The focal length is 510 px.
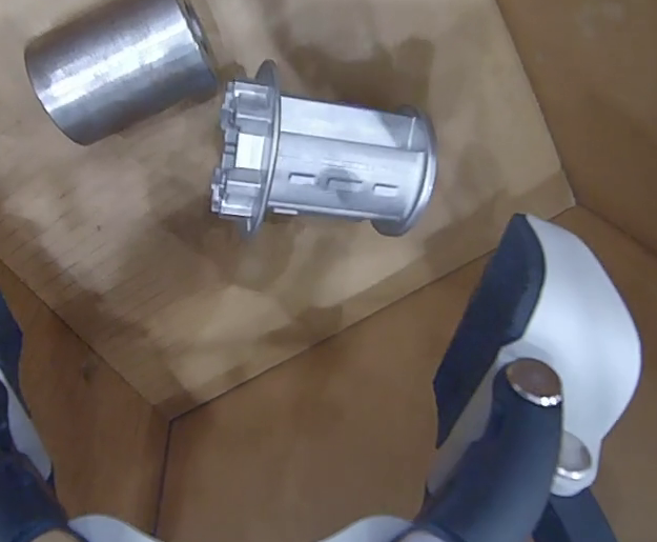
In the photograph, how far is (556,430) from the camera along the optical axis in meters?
0.079

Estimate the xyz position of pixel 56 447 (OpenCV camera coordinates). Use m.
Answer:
(-0.104, 0.069, 0.192)

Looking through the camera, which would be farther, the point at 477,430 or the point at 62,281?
the point at 62,281

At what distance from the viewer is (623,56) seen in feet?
0.420

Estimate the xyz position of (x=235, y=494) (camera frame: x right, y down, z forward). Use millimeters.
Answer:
(-38, 89, 212)

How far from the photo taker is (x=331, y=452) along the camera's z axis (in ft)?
0.669

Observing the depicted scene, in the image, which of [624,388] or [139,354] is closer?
[624,388]

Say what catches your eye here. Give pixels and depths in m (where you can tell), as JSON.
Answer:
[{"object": "flanged sleeve", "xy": [323, 161]}, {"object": "cylinder", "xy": [119, 65], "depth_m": 0.138}]

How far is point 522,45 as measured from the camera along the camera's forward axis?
182 mm

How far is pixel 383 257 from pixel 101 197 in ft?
0.403

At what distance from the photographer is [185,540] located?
20.8 cm

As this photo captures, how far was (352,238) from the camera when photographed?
0.735 ft

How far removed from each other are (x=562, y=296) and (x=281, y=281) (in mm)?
152

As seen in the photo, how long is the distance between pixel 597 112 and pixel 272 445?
0.172 m

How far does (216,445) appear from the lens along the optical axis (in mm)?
237

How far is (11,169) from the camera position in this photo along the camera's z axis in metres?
0.182

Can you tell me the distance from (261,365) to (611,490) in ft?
0.495

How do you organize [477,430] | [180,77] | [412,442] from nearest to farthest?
1. [477,430]
2. [180,77]
3. [412,442]
